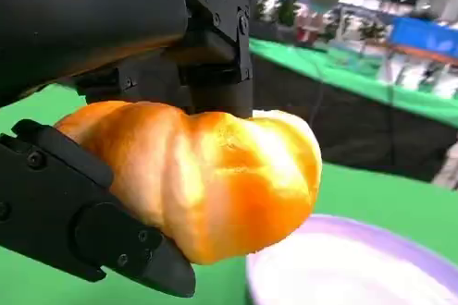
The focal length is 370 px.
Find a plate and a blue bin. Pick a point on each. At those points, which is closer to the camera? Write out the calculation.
Plate: at (344, 288), depth ≈ 28.3 cm
Blue bin: at (414, 33), depth ≈ 97.7 cm
Comparison: 28.3 < 97.7
Closer: plate
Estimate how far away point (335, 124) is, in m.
0.97
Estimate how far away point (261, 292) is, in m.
0.24
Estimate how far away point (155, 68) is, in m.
1.04
